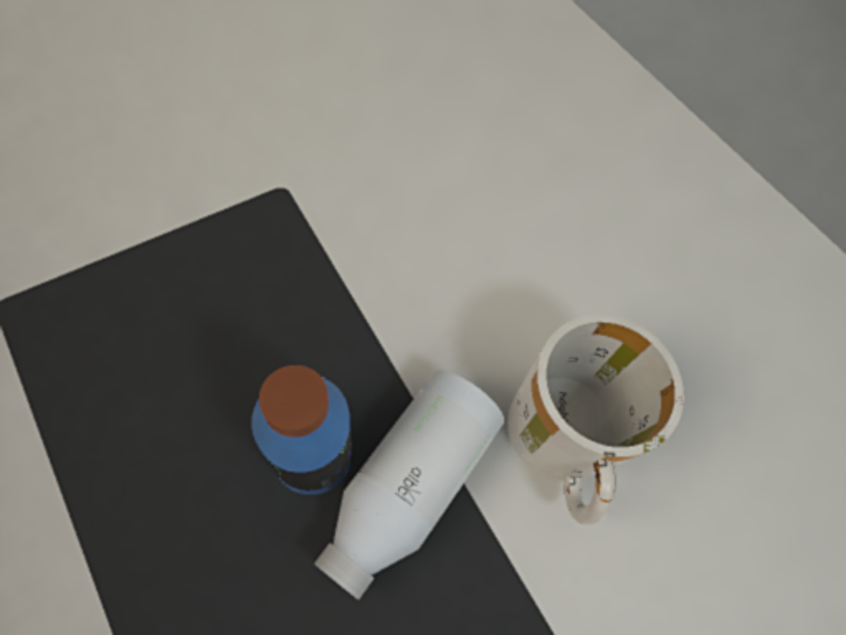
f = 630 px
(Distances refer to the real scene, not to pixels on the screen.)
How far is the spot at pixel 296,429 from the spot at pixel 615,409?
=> around 8 in
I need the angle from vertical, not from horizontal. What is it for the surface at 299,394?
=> around 90 degrees
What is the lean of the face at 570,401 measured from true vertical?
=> around 90 degrees
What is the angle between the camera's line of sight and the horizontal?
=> around 65 degrees
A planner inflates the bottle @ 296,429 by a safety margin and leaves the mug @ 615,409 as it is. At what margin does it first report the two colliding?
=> around 4 in
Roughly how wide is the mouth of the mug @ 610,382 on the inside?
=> around 3 in
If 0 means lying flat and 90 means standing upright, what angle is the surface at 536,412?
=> around 88 degrees
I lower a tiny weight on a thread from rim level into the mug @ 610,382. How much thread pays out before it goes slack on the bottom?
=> around 3 in
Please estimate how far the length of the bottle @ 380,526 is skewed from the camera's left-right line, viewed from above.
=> around 54 degrees
